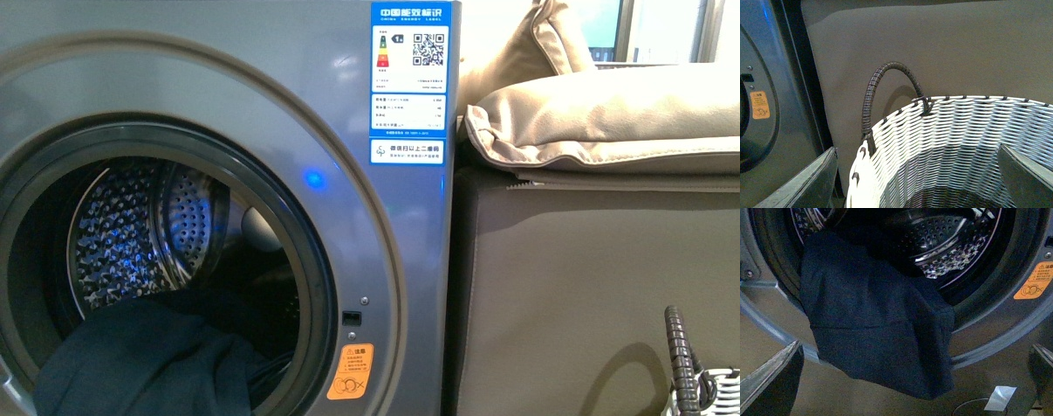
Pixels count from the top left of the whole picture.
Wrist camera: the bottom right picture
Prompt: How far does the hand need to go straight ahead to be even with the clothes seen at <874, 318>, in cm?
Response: Ignoring sideways offset, the clothes seen at <874, 318> is ahead of the fingertips along the tool axis by 27.7 cm.

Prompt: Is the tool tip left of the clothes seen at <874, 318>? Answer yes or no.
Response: no

